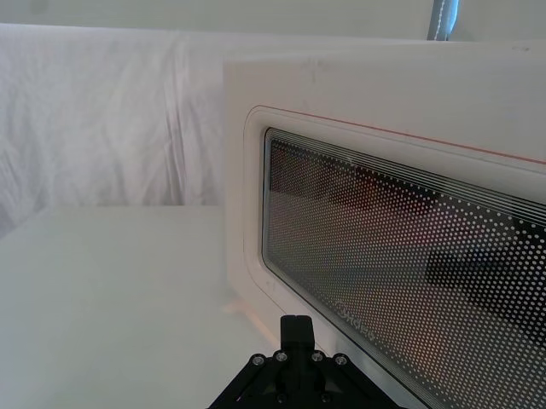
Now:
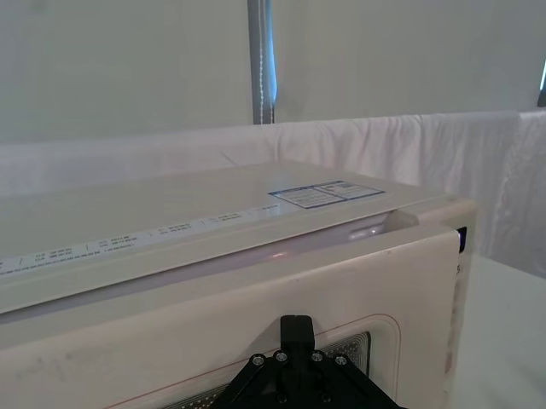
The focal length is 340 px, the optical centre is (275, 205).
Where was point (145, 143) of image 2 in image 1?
[348, 42]
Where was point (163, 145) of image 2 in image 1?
[360, 45]
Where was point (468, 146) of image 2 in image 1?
out of view
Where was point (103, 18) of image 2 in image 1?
out of view
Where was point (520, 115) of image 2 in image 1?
out of view
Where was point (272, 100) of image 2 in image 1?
[448, 31]
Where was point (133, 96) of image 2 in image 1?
[329, 17]
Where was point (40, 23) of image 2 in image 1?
out of view
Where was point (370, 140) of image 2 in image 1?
out of view
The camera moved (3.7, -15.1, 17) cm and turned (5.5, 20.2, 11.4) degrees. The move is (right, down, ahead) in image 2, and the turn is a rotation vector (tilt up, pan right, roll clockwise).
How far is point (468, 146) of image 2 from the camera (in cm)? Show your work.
Same point in image 1: out of view, so can't triangulate
Estimated depth ≈ 84.8 cm
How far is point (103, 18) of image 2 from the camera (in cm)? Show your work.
Same point in image 1: out of view, so can't triangulate
Estimated depth ≈ 61.9 cm
